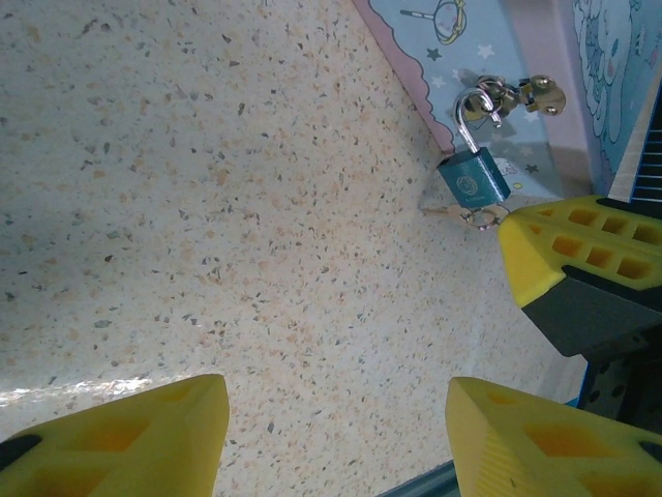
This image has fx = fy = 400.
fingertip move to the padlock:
right: 5.9 cm; up: 1.9 cm; forward: 10.3 cm
